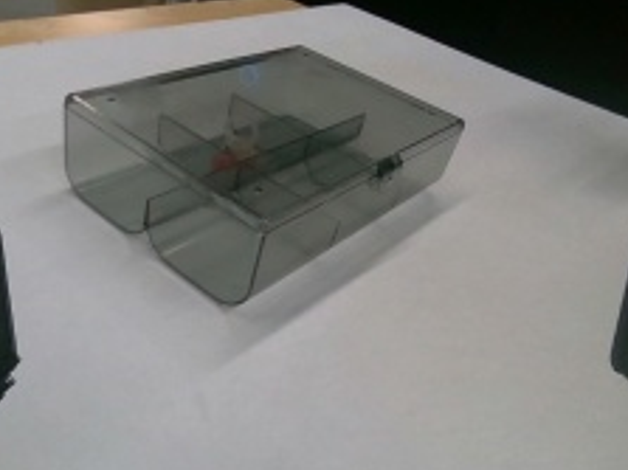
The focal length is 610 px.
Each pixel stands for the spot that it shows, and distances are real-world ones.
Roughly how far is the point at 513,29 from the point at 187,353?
100.4cm

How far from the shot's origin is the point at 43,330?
0.217 m

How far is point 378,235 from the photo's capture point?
13.00 inches

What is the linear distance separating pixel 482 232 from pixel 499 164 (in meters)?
0.103

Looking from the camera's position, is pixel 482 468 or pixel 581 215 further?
pixel 581 215

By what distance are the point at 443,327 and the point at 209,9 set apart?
1.651 feet

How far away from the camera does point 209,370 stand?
224 millimetres

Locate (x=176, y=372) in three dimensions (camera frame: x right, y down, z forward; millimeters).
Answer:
(-50, 50, 218)

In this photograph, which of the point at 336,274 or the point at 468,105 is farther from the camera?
the point at 468,105

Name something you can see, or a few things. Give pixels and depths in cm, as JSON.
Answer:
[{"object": "box", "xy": [263, 156], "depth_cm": 31.7}]

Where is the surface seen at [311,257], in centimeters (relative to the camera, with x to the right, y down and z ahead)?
(-0.2, 1.0, 28.3)

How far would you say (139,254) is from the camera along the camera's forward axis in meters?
0.266

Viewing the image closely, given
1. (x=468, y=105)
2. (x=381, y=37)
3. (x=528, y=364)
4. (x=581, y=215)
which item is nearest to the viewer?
(x=528, y=364)

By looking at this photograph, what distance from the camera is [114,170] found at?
0.264m

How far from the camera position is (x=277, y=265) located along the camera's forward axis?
0.835 ft

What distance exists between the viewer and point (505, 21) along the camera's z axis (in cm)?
108.0

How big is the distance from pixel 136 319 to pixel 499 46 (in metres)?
1.010

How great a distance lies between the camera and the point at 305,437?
21.1 centimetres
